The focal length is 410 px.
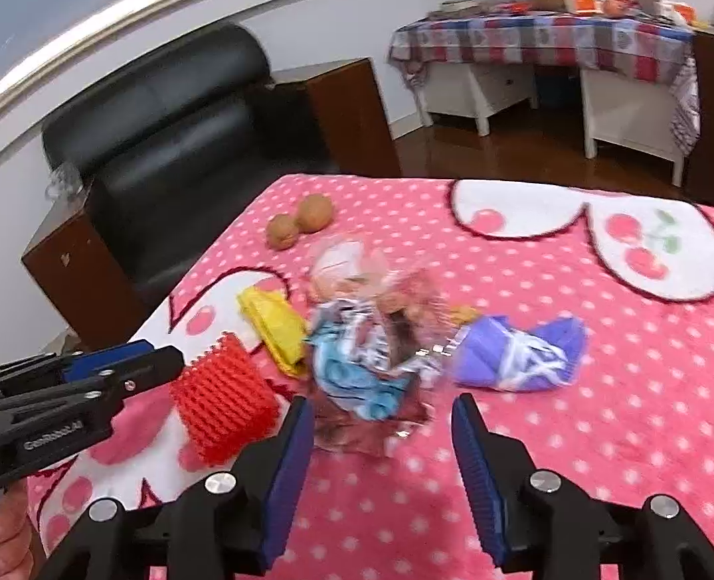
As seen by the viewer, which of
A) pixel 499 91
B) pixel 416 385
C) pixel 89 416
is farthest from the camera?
pixel 499 91

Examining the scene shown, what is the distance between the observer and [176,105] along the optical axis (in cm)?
110.5

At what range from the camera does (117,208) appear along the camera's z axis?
1068 millimetres

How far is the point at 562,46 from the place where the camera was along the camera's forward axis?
1.035m

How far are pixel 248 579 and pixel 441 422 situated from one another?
0.432ft

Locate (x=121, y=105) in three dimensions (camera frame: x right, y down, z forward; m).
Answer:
(-0.744, -0.578, 1.035)

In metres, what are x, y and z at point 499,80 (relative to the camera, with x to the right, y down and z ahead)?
(0.610, -0.929, 1.553)

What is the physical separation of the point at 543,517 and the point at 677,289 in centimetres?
22.7

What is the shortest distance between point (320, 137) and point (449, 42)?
0.935 metres

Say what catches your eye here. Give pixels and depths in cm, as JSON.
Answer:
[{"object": "purple wrapper", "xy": [514, 354], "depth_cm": 19.6}, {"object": "yellow wrapper", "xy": [273, 328], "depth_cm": 27.0}]

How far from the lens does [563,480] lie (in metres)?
0.071

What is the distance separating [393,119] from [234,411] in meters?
1.852

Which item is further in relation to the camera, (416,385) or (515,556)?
(416,385)

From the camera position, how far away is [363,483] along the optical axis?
0.191 meters

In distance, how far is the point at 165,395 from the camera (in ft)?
0.927

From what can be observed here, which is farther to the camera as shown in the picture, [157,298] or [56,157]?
[56,157]

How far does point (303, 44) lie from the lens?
1431mm

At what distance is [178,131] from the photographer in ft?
3.700
